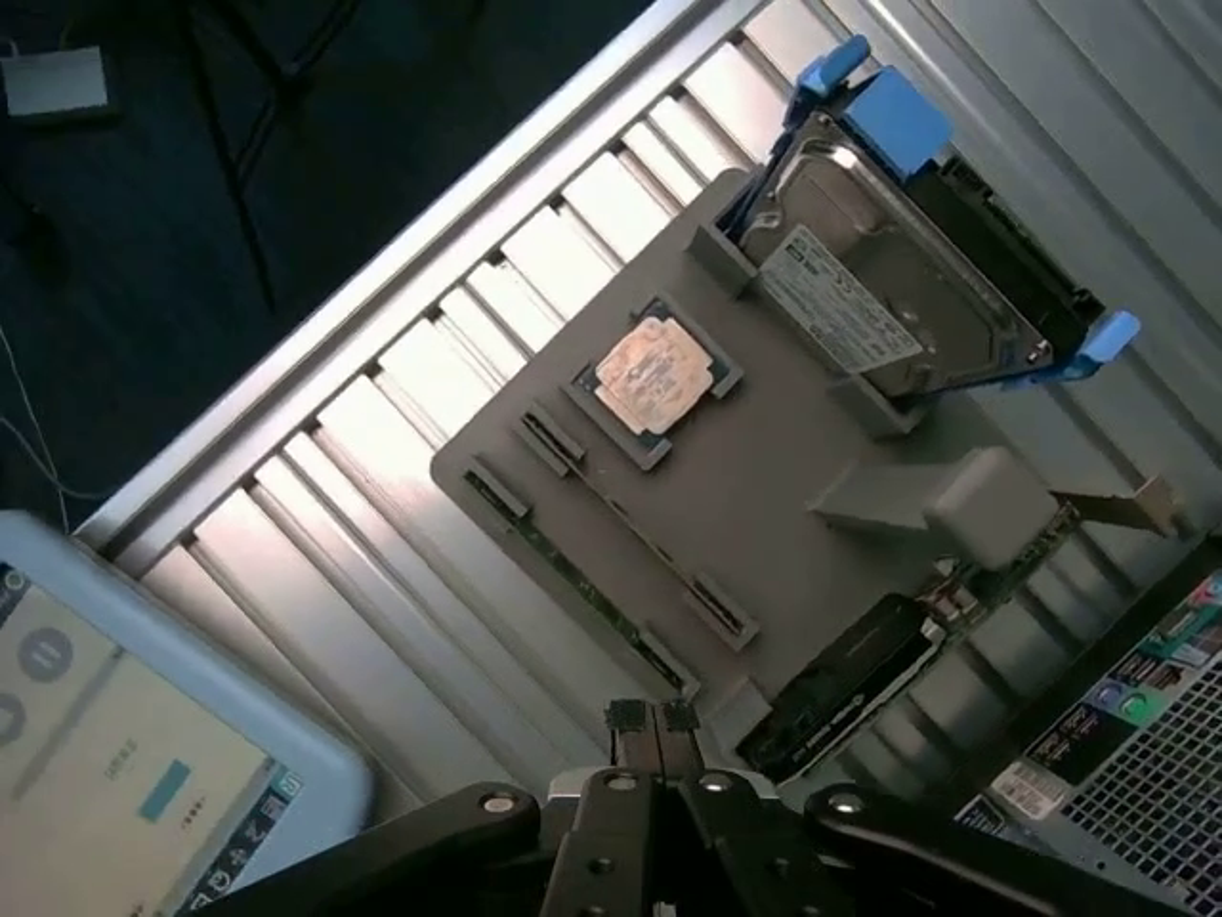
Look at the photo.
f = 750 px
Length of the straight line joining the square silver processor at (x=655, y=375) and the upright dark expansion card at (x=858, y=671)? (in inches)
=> 5.9 in
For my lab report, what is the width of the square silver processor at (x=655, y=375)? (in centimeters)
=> 4.9 cm
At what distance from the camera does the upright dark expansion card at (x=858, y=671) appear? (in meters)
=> 0.292 m
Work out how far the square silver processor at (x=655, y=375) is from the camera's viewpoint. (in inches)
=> 13.4 in
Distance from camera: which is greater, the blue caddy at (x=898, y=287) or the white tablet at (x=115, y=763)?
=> The white tablet
